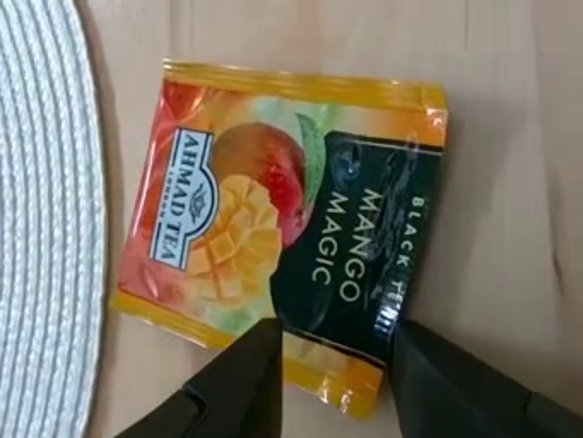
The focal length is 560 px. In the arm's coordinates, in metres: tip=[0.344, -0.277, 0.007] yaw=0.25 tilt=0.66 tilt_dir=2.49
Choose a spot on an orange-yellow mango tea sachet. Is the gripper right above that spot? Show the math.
Orange-yellow mango tea sachet: at (277, 231)
Where the gripper would land: (350, 350)
Offset right in the picture: about -0.014 m
Offset up in the picture: about 0.024 m
Picture right, in the arm's axes = (cos(yaw), sin(yaw)) = (cos(0.25), sin(0.25)) = (0.969, 0.247)
Picture up, in the arm's axes = (-sin(yaw), cos(yaw)) = (-0.247, 0.969)
Move = offset right * picture right + offset up * picture up = -0.014 * (0.969, 0.247) + 0.024 * (-0.247, 0.969) = (-0.019, 0.020) m
Target = tip + move = (0.344, -0.277) + (-0.019, 0.020) = (0.325, -0.257) m
Distance to move = sqrt((-0.019)^2 + 0.020^2) = 0.028 m
Lined up (within 0.02 m)? 0.028 >= 0.02, so no
